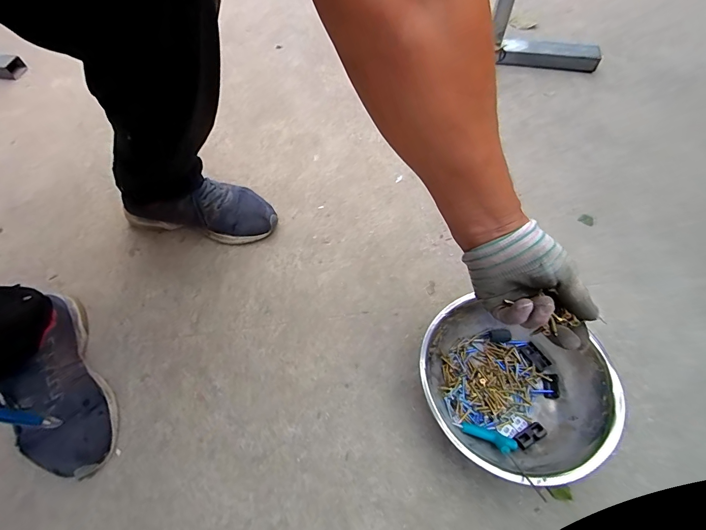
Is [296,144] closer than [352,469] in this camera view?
No

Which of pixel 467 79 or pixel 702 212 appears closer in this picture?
pixel 467 79

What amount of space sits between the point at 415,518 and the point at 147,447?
364 mm

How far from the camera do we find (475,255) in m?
0.369

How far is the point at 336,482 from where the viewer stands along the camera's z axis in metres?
0.467

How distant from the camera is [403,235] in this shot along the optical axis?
0.668 meters

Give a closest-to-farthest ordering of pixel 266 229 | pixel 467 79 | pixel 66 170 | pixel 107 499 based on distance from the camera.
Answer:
pixel 467 79, pixel 107 499, pixel 266 229, pixel 66 170

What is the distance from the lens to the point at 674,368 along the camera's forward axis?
21.38 inches

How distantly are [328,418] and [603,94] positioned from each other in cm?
95.1

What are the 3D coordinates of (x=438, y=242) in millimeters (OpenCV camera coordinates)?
(153, -40, 653)

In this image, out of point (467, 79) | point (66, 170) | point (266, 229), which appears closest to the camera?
point (467, 79)

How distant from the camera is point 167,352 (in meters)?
0.567

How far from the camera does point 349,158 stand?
76.7 centimetres

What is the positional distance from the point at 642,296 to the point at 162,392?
0.783 meters

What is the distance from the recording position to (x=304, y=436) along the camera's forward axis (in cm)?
50.0

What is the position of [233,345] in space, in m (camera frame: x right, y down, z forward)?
(-0.186, 0.126, 0.569)

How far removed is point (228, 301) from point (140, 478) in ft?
0.870

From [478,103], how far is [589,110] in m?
0.794

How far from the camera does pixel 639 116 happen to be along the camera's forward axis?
0.800 meters

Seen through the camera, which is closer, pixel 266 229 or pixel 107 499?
pixel 107 499

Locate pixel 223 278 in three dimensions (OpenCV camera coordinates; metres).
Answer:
(-0.226, 0.024, 0.635)

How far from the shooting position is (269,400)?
20.74 inches

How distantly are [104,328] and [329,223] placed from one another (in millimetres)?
409
